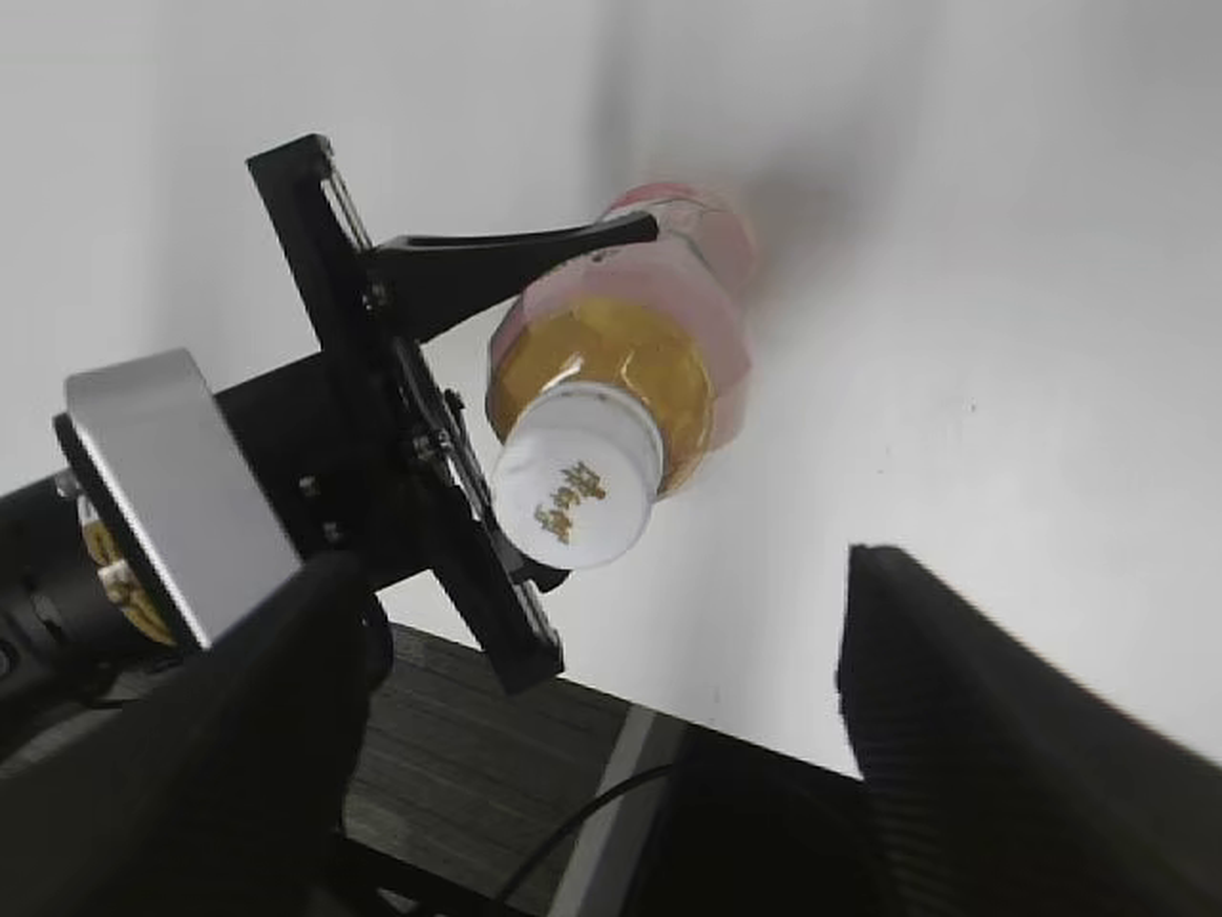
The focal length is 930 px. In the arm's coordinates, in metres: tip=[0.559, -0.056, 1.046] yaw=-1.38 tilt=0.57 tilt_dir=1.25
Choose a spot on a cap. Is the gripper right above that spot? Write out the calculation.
Cap: pixel (579, 490)
Going straight down, the gripper lands at: (940, 388)
Error right in the picture ≈ -0.026 m
Error up in the picture ≈ 0.006 m, ignoring height (the point only appears below the landing spot because of the viewpoint)
Picture right, in the arm's axes = (cos(yaw), sin(yaw)) = (cos(-1.38), sin(-1.38)) = (0.190, -0.982)
Picture up, in the arm's axes = (-sin(yaw), cos(yaw)) = (0.982, 0.190)
Move = error right × picture right + error up × picture up = -0.026 × (0.190, -0.982) + 0.006 × (0.982, 0.190) = (0.001, 0.027) m
Goal = tip + move = (0.559, -0.056) + (0.001, 0.027) = (0.560, -0.029) m
Distance to move = √(0.001² + 0.027²) = 0.027 m
Lined up (within 0.02 m)? 0.027 ≥ 0.02, so no
